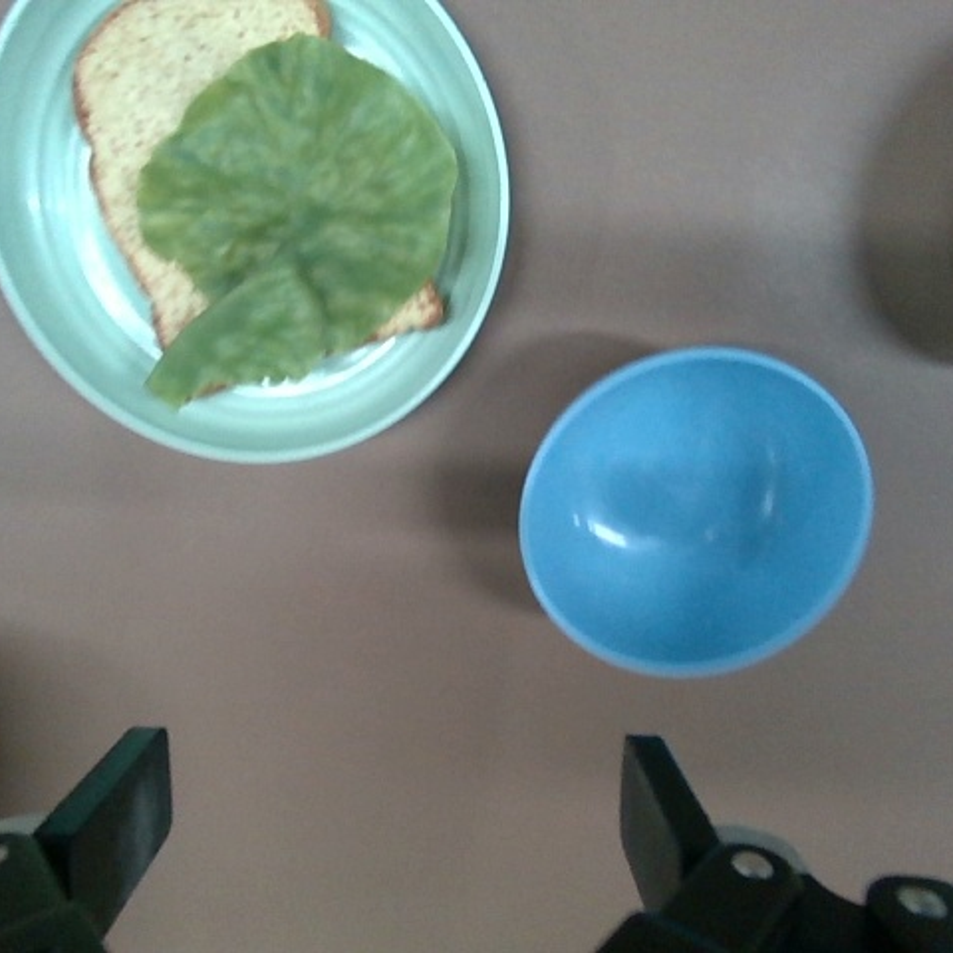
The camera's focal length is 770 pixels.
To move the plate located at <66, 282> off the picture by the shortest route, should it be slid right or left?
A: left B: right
A
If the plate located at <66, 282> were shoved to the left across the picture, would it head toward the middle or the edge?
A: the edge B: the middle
A
